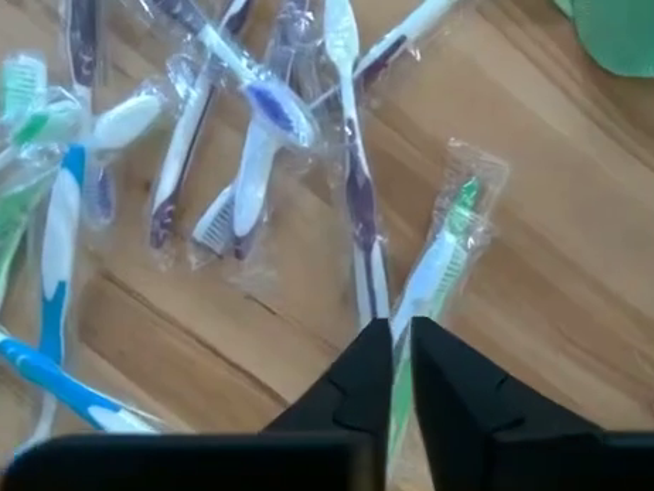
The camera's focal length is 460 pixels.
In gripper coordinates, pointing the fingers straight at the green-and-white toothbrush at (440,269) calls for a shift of 0.9 inches right and 0.8 inches down.
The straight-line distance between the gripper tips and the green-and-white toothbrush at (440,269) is 3.7 inches.
